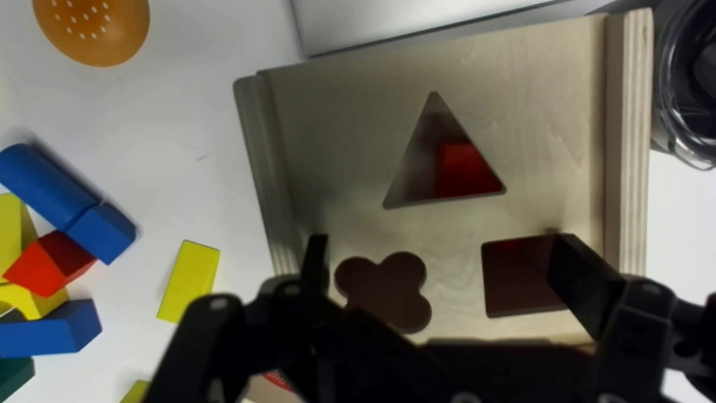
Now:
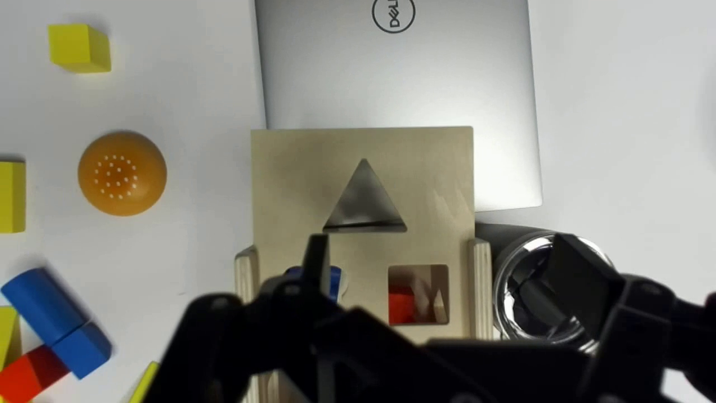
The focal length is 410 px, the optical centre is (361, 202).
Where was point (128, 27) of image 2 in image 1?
out of view
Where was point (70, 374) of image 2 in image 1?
[98, 260]
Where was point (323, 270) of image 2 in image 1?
on the gripper
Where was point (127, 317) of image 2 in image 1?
[144, 194]
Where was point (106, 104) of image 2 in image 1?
out of view
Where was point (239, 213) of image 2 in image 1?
[251, 46]
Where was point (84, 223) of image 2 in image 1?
[63, 83]
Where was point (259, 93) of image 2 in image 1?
out of view
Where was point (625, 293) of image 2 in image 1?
on the gripper
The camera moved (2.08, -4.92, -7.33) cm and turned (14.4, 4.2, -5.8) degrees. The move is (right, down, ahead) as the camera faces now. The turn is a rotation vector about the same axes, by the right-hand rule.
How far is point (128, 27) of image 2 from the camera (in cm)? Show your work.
In image 1: out of view, so can't triangulate
Depth ≈ 33.9 cm
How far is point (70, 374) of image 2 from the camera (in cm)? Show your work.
In image 1: (98, 260)
Lens distortion: small
With the camera's turn undone = (98, 260) rotated by (-14.4, -4.2, 5.8) degrees = (23, 345)
Shift in x = 23 - 70 = -47 px
Pixels from centre = 23 - 361 = -338 px
Depth = (focal length × move right - pixels from centre × move ahead) / shift = (410 × 2.08 - (-338) × (-7.33)) / (-47) = (852.8 - 2477.54) / (-47) = -1624.74 / (-47) = 34.6 cm
